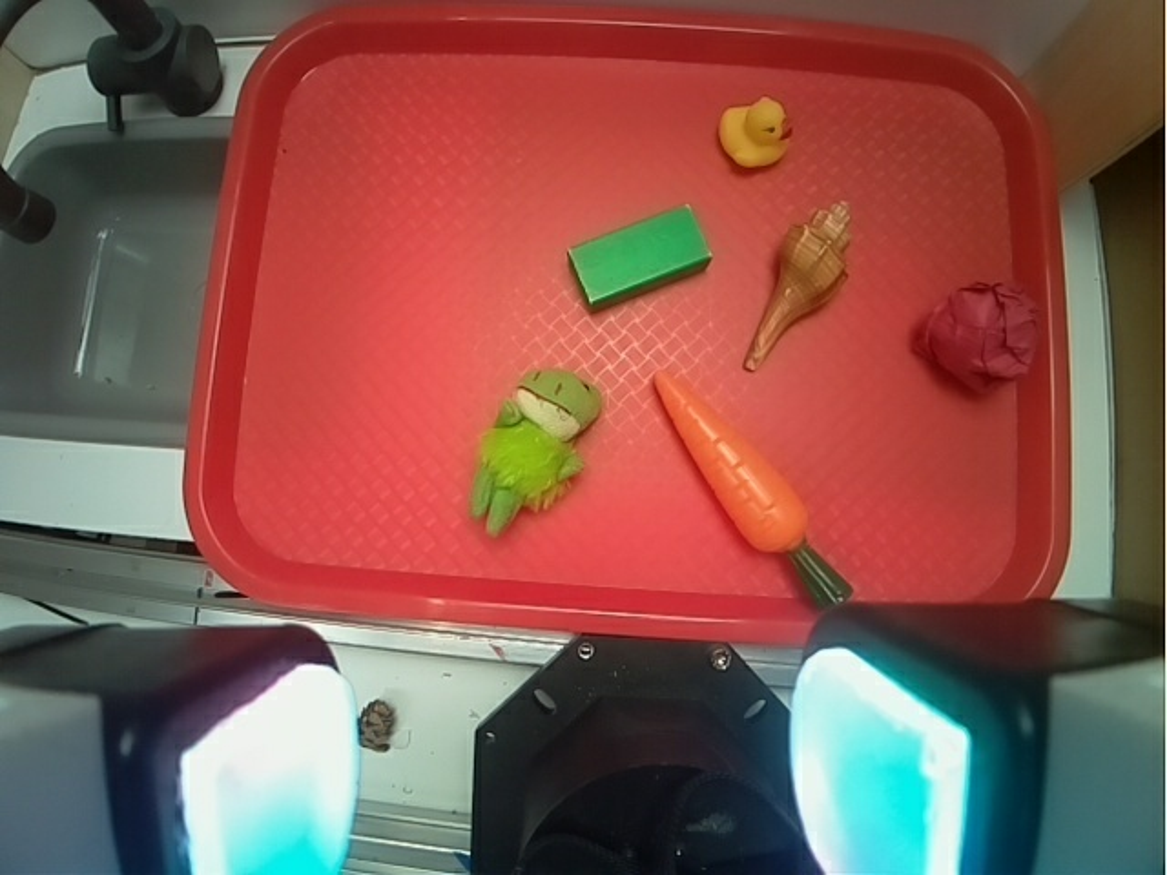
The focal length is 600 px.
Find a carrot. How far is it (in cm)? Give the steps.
Position in the image: (732, 467)
Edge pixels: (724, 506), (774, 469)
Size in pixels = √((774 − 724)² + (506 − 469)²) = 62 px
Real size ≈ 2.6 cm
Depth = focal length × real size ÷ size in pixels = 600 × 2.6 ÷ 62 = 25.2 cm
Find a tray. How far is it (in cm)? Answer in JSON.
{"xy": [210, 329], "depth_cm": 27.9}
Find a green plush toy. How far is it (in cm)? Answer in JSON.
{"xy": [531, 449], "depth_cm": 24.6}
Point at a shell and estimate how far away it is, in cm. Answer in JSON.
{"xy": [806, 277], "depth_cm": 26.3}
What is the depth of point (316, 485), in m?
0.282
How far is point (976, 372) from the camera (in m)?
0.255
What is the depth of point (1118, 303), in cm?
27.4
